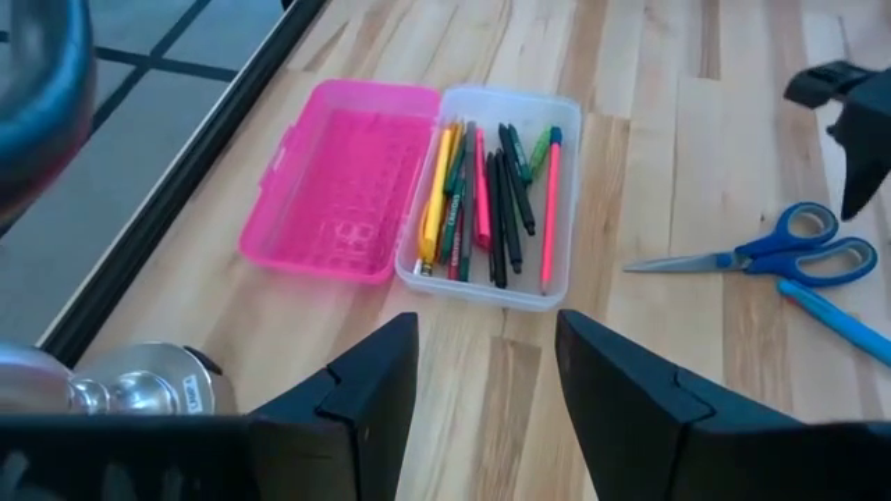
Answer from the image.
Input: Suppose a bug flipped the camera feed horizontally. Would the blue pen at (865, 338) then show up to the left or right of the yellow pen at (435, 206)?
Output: left
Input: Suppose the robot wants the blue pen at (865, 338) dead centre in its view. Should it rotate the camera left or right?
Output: right
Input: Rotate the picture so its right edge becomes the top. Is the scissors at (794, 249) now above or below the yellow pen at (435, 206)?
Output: above
